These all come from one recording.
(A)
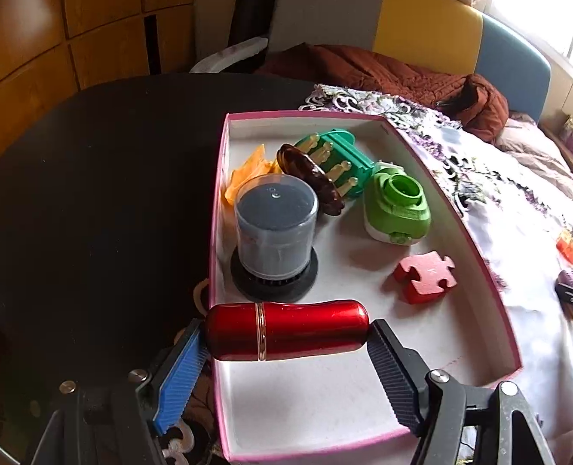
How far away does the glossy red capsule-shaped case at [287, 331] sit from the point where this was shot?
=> About 102 mm.
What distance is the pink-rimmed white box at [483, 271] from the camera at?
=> About 155 mm.
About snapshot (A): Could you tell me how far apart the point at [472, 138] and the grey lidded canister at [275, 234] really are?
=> About 459 mm.
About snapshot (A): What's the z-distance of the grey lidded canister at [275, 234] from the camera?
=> About 123 mm.
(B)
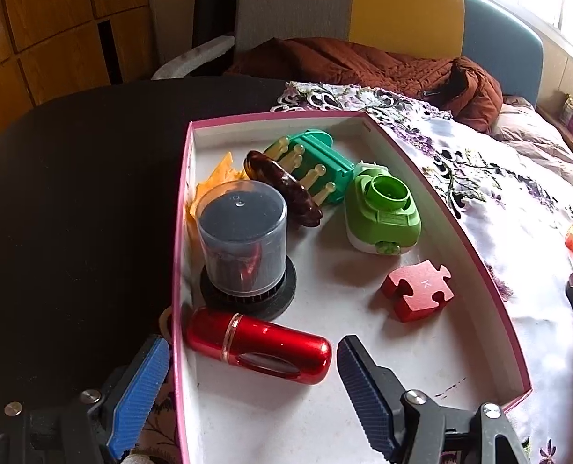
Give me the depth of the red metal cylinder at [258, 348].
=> About 125 mm.
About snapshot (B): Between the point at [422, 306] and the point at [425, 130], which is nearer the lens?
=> The point at [422, 306].
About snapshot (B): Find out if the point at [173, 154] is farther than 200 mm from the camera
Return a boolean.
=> True
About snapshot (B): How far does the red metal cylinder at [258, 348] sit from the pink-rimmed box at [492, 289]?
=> About 149 mm.
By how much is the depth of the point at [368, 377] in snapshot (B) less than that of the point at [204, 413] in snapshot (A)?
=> 33 mm.
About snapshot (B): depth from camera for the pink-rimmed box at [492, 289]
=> About 147 mm.
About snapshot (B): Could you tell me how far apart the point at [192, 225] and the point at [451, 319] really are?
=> About 189 mm.
